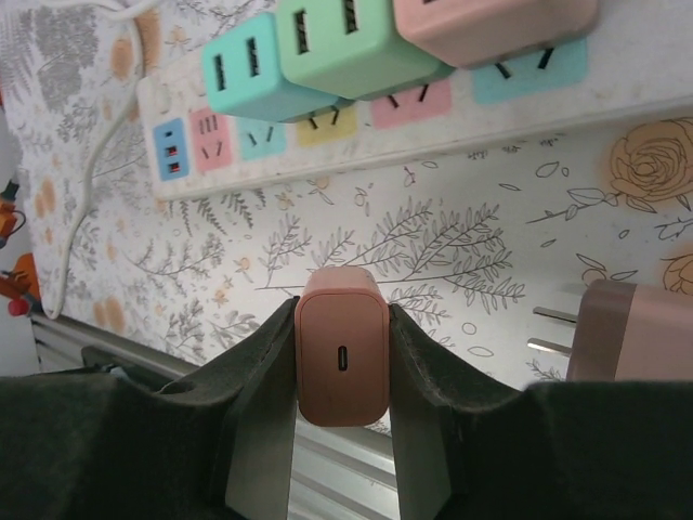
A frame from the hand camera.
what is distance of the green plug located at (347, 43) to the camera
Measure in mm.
116 mm

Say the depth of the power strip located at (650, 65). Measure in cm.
11.2 cm

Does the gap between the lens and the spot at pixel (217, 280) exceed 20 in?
no

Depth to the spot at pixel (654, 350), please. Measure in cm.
12.6 cm

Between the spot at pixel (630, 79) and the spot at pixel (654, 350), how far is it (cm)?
7.9 cm

